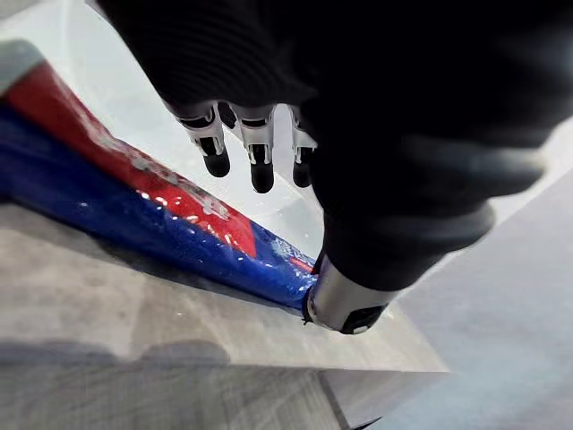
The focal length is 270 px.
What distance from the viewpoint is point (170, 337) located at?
0.08 m

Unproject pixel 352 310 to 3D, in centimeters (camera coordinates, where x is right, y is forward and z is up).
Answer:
(1.8, 8.2, -2.6)

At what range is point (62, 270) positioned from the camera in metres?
0.07

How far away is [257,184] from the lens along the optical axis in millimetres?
192

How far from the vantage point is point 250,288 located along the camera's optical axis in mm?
136

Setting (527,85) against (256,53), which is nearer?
(527,85)

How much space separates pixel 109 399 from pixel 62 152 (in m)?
0.06

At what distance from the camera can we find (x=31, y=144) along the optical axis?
6.9 cm

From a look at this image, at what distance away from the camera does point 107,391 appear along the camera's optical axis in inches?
2.54

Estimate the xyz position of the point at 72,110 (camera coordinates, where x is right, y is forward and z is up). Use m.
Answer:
(-0.060, 0.073, 0.031)

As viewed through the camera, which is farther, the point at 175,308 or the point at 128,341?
the point at 175,308

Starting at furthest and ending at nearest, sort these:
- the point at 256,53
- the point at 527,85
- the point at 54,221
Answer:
1. the point at 54,221
2. the point at 256,53
3. the point at 527,85

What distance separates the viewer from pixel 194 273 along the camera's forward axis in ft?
0.39

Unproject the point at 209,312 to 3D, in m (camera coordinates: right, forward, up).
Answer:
(-0.032, 0.103, -0.033)

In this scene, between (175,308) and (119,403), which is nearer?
(119,403)

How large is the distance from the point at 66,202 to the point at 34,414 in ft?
0.18

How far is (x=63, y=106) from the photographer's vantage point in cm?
7.1

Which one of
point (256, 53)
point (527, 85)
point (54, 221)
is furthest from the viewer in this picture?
point (54, 221)

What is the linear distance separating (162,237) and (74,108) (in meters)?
0.05

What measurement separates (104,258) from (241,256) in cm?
5.3

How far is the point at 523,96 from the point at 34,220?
0.388 ft

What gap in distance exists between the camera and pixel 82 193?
8.2 cm

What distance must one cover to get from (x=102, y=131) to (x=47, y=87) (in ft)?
0.05
